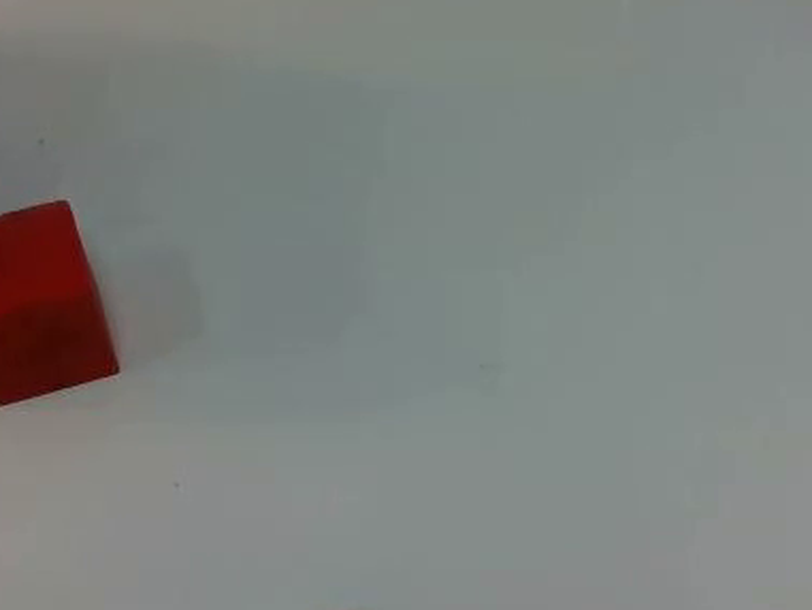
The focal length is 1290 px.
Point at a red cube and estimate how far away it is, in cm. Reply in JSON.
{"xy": [28, 301], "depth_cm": 45.6}
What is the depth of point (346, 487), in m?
0.46
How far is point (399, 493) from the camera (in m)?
0.46
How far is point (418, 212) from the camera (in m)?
0.55
